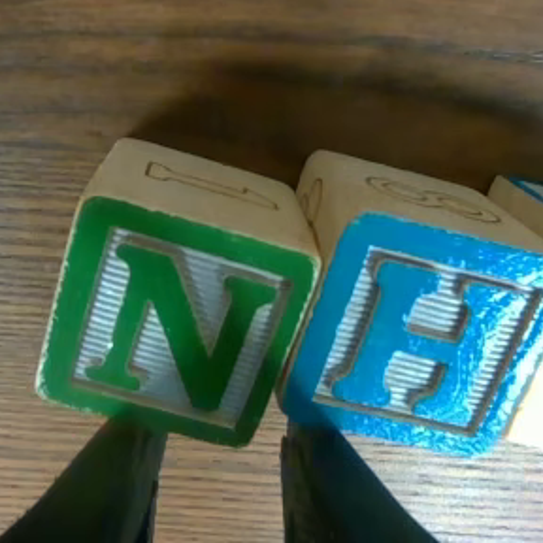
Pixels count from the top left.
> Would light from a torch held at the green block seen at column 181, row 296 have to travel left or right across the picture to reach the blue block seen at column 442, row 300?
right
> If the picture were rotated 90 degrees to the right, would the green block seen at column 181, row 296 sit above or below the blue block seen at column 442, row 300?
above
